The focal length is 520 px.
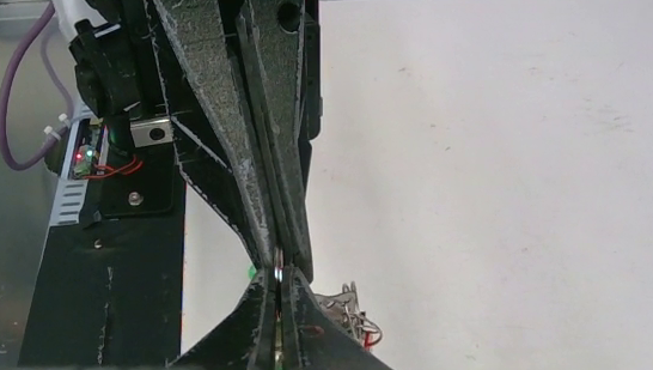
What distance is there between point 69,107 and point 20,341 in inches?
11.26

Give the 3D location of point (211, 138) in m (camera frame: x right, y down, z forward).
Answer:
(-0.040, -0.016, 0.178)

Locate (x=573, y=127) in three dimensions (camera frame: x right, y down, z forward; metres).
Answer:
(0.269, -0.062, 0.595)

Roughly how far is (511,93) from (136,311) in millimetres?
476

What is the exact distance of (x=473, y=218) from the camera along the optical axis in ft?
1.645

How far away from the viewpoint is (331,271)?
45.1 centimetres

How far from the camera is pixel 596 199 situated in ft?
1.729

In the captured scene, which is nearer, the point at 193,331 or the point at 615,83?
the point at 193,331

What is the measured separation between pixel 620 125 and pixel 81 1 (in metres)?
0.558

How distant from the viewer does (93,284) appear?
427mm

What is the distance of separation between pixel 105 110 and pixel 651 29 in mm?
698

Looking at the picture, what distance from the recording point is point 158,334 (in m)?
0.402

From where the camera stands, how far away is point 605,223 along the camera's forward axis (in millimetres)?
508

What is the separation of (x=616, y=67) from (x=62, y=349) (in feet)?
2.258

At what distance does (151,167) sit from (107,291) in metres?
0.140

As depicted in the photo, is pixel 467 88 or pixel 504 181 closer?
pixel 504 181

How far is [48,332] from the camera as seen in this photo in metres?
0.396

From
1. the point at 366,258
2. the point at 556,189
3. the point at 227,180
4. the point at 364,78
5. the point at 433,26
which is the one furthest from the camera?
the point at 433,26

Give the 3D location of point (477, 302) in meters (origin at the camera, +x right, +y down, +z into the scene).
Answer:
(0.127, 0.100, 0.442)

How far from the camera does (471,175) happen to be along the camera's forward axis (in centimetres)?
53.7

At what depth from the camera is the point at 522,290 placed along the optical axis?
45.3 cm

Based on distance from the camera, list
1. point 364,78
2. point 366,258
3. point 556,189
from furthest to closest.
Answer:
1. point 364,78
2. point 556,189
3. point 366,258

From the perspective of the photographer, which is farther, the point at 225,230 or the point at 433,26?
the point at 433,26
